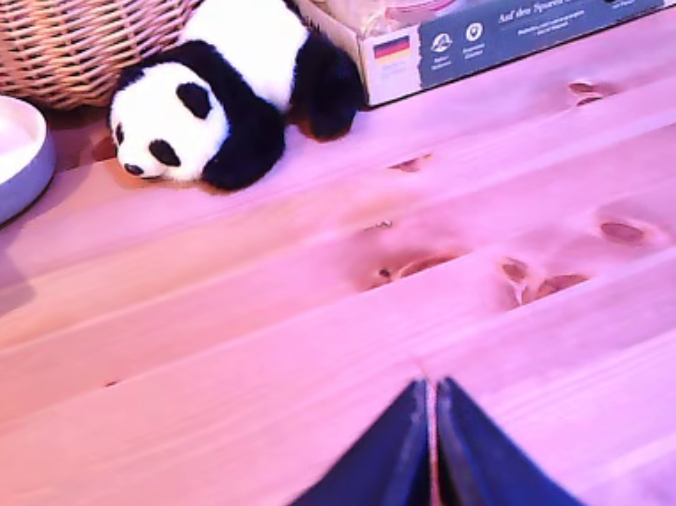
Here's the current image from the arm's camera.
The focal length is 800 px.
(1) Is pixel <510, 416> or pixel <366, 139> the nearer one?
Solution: Going with pixel <510, 416>.
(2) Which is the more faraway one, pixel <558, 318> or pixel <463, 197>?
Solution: I think pixel <463, 197>.
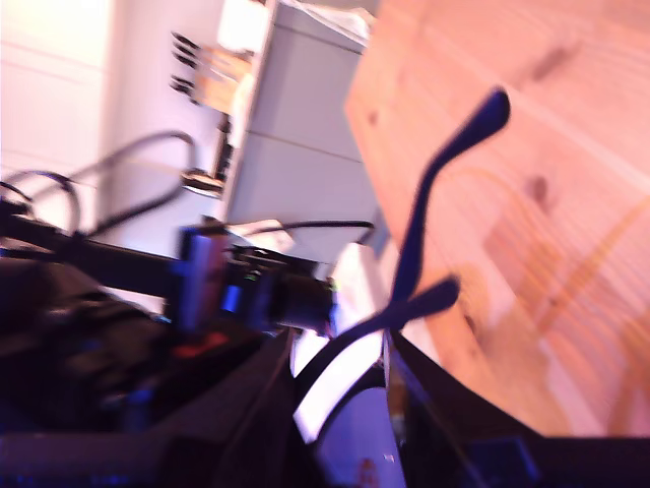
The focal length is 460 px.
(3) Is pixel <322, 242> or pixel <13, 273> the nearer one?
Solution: Going with pixel <13, 273>.
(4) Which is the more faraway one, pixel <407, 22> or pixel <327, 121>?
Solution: I think pixel <327, 121>.
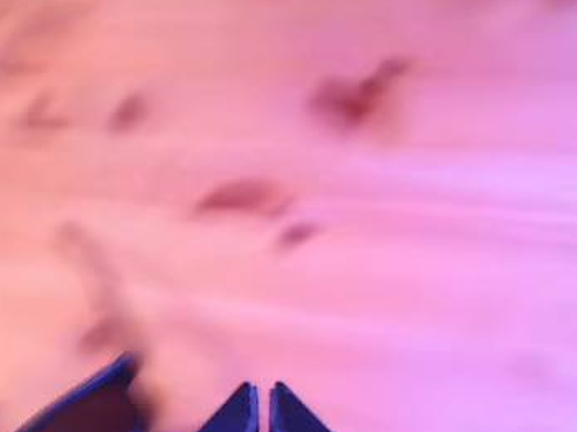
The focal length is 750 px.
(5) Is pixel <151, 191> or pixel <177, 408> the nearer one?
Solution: Going with pixel <177, 408>.
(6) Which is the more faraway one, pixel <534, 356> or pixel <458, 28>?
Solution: I think pixel <458, 28>.
